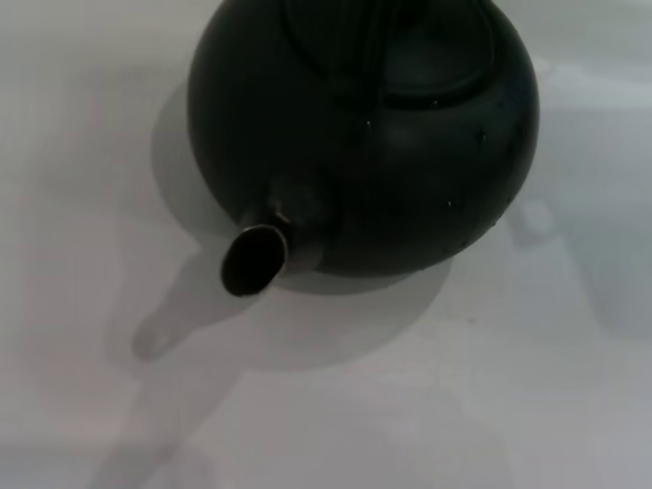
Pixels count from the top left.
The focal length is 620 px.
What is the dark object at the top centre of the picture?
It is a black teapot with its spout pointing toward the lower left.
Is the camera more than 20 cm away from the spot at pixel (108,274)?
Yep
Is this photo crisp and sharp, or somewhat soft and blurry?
Somewhat soft and blurry
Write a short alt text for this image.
Black teapot on a white surface
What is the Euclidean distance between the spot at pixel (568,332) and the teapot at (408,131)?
13.3 cm
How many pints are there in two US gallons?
16 pints
